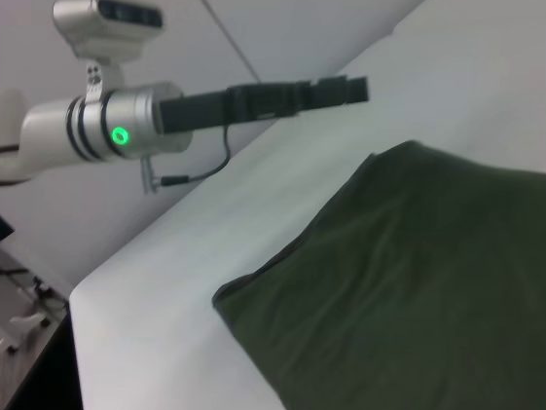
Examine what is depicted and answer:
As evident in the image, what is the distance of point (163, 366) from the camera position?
1.683 feet

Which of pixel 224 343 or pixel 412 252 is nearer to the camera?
pixel 412 252

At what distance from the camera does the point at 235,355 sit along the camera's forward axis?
46.3 cm

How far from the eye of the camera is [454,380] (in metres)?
0.297

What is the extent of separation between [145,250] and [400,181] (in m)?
0.409

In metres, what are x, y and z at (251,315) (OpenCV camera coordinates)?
(-0.017, 0.086, 0.462)

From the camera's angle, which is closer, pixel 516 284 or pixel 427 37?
pixel 516 284

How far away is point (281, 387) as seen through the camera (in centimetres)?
37.7

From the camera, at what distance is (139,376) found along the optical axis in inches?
20.65

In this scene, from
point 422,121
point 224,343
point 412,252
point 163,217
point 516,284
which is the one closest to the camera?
point 516,284

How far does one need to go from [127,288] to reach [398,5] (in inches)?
23.45

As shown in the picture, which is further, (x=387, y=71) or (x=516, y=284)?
(x=387, y=71)

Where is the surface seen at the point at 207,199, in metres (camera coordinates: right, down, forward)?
(-0.087, -0.008, 0.784)

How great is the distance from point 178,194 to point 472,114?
45.9 cm

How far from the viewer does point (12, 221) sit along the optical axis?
79.5cm

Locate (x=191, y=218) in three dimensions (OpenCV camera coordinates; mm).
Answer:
(-105, 18, 763)

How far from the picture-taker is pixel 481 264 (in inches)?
13.70

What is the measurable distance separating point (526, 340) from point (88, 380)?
42.7 centimetres

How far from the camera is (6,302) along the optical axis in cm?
281.0

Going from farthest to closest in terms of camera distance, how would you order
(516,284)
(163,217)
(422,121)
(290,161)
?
(163,217)
(290,161)
(422,121)
(516,284)

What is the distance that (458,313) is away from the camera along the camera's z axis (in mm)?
329

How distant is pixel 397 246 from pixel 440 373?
4.64 inches

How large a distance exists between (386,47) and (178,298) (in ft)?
1.581
